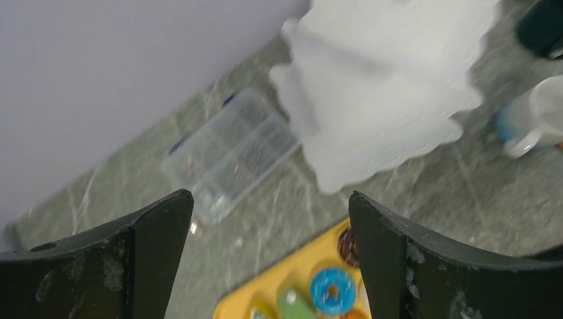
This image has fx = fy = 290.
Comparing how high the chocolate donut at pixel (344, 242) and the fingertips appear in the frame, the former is lower.
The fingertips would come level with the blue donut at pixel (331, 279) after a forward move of 5.0 cm.
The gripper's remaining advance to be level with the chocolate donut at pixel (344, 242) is 10.3 cm.
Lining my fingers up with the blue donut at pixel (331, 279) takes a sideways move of 8.0 cm to the right.
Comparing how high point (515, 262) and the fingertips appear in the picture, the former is lower.
